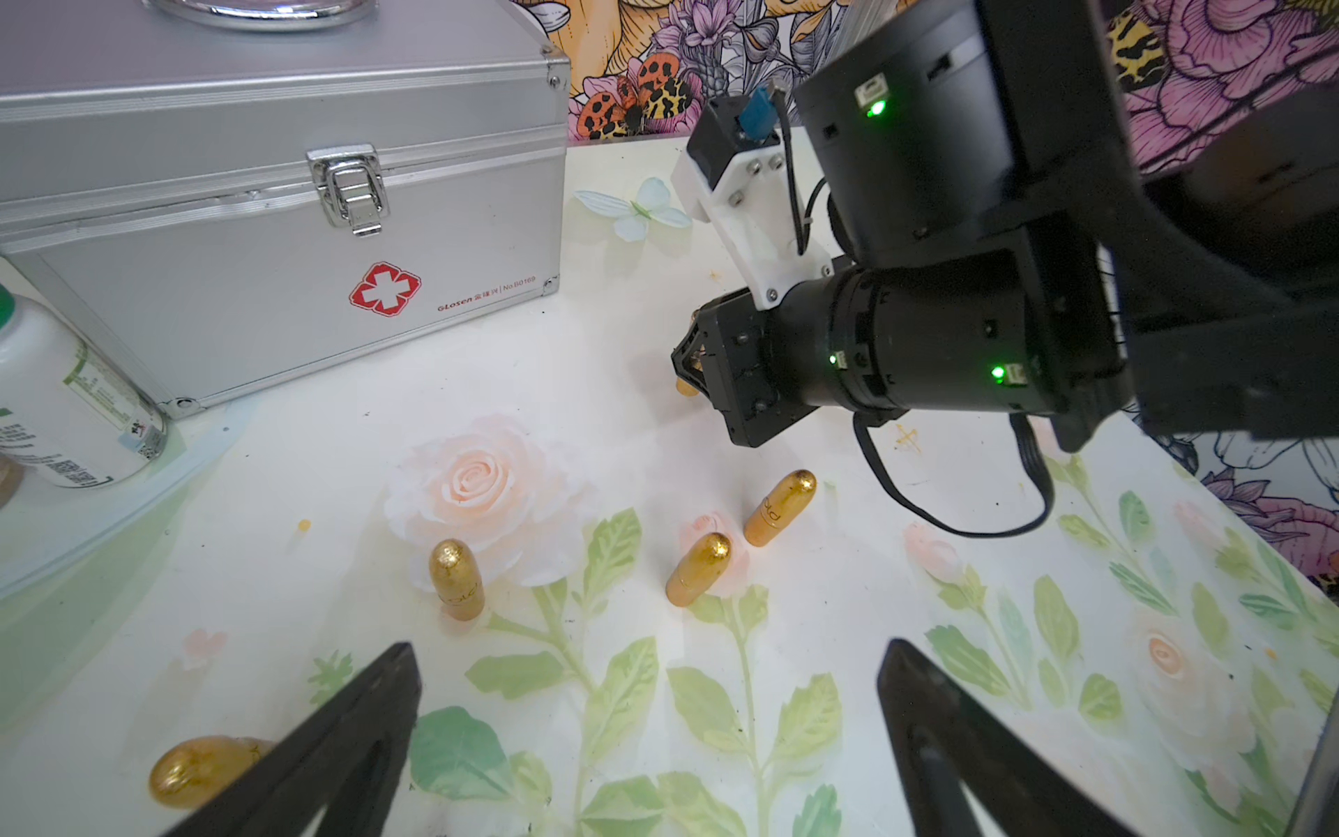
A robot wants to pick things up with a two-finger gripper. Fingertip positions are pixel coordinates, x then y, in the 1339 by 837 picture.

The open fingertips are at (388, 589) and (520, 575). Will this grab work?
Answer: Yes

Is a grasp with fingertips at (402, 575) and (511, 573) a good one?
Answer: Yes

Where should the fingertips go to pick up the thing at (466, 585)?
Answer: [[411, 607], [500, 559]]

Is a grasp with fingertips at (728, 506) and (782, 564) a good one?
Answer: No

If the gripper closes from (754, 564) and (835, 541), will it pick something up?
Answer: No

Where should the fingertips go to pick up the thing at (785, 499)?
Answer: [[755, 480], [807, 534]]

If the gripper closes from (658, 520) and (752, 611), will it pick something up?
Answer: Yes

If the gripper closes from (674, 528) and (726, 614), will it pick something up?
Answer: Yes

